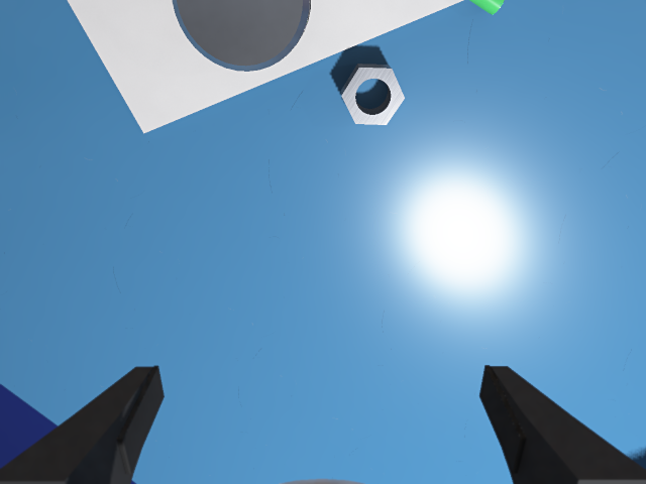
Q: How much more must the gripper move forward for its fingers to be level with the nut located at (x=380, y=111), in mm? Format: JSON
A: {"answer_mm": 229}
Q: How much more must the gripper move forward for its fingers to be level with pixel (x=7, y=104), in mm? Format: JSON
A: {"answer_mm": 248}
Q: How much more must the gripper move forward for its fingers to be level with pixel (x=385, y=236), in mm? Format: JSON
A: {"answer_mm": 251}
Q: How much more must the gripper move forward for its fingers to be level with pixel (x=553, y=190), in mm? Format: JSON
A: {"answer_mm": 247}
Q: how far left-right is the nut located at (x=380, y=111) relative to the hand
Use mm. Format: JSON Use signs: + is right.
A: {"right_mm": 42}
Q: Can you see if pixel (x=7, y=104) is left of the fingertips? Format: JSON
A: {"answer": true}
